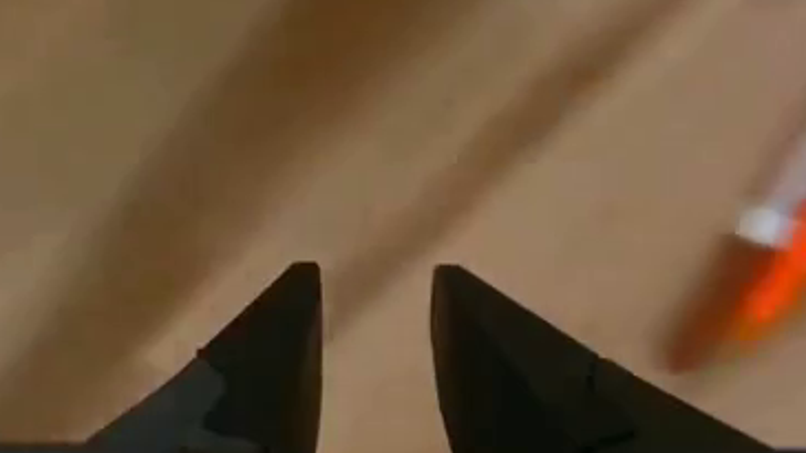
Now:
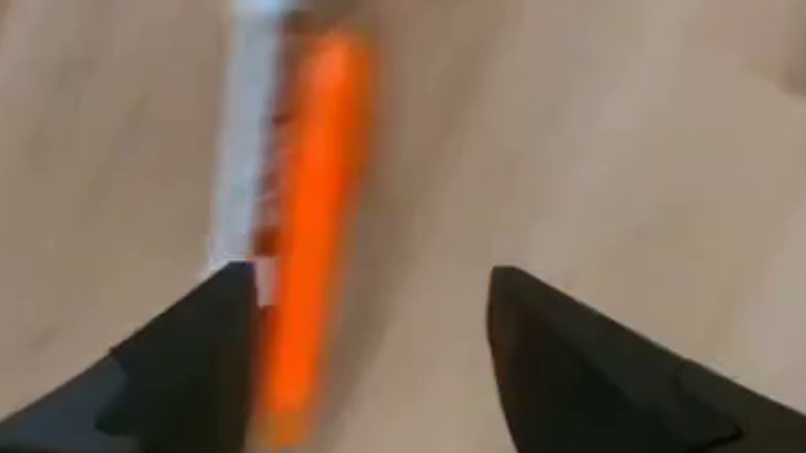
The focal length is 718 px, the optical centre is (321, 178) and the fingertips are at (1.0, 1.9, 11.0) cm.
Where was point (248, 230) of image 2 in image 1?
[800, 200]
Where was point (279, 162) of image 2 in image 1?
out of view
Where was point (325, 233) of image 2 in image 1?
out of view
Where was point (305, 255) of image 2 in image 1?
out of view
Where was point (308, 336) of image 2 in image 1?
[802, 273]
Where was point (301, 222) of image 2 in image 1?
out of view
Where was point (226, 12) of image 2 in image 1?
out of view
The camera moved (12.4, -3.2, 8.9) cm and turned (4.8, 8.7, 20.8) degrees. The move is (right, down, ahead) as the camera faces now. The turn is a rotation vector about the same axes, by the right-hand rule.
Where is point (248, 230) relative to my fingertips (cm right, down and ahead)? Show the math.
Match in image 1: (800, 200)
Lens distortion: small
With the camera's turn undone = (800, 200) rotated by (-4.8, -8.7, -20.8) degrees = (646, 116)
Parallax in x = 646 − 248 = 398 px
Pixels from centre = 646 − 321 = 325 px
Depth = (focal length × move right − pixels from centre × move ahead) ÷ parallax = (718 × 12.4 − 325 × 8.9) ÷ 398 = (8903.2 − 2892.5) ÷ 398 = 6010.7 ÷ 398 = 15.1 cm
Right of the camera = (x − centre x) × depth ÷ focal length = (248 − 321) × 15.1 ÷ 718 = -1.5 cm
Down from the camera = (y − centre y) × depth ÷ focal length = (230 − 178) × 15.1 ÷ 718 = 1.1 cm
From the fingertips = (right, down, depth) − fingertips = (-1.5, 1.1, 15.1) − (1.0, 1.9, 11.0) = (-2.5, -0.8, 4.1) cm
Would closing now pinch that exact spot? no
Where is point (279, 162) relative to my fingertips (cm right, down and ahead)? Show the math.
Match in image 1: out of view, so can't triangulate
Depth by eye ≈ 14.6 cm
Right of the camera = (x − centre x) × depth ÷ focal length = (279 − 321) × 14.6 ÷ 718 = -0.9 cm
Down from the camera = (y − centre y) × depth ÷ focal length = (162 − 178) × 14.6 ÷ 718 = -0.3 cm
From the fingertips = (right, down, depth) − fingertips = (-0.9, -0.3, 14.6) − (1.0, 1.9, 11.0) = (-1.9, -2.2, 3.6) cm
Would closing now pinch that exact spot? no
